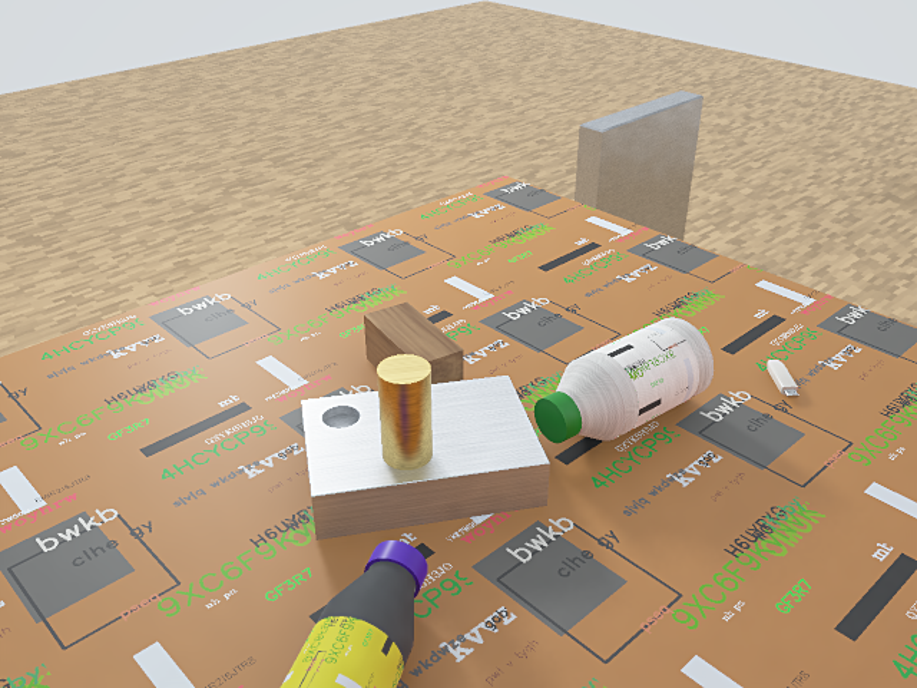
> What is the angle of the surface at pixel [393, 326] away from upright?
90°
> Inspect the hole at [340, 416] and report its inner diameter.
0.9 inches
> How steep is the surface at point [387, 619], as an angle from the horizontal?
36°
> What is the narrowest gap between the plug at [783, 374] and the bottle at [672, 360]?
2.4 inches
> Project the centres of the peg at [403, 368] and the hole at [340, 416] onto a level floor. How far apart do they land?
2.2 inches
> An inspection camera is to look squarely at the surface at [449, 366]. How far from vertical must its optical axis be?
90°
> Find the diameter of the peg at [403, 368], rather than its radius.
1.2 inches
